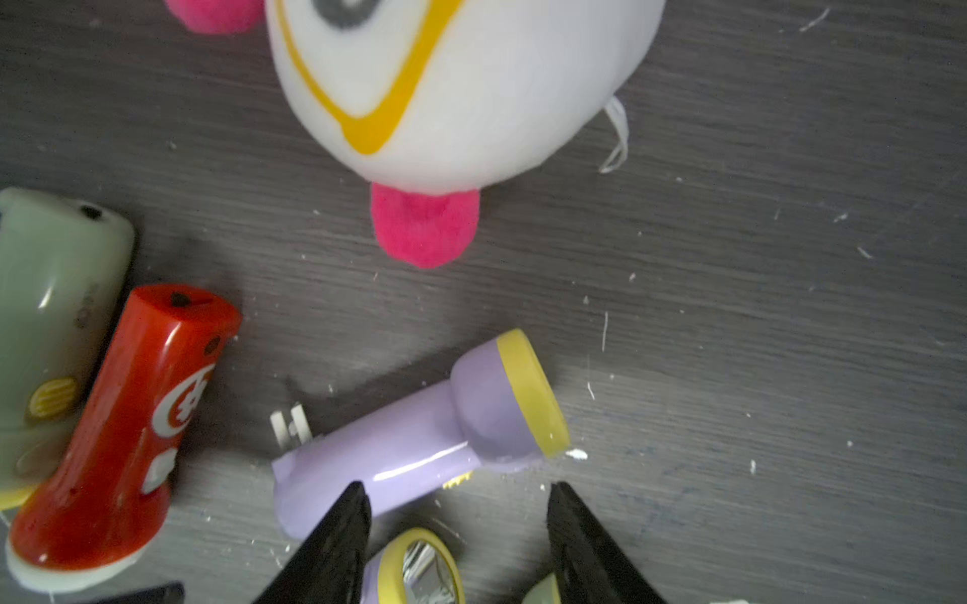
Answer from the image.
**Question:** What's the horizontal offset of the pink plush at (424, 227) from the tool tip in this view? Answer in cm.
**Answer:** left: 1.4

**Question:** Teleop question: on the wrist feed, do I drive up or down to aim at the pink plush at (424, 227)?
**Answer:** up

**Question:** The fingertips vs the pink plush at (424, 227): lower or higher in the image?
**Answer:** lower

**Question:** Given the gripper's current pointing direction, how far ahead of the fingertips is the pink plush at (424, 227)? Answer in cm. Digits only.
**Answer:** 4.4

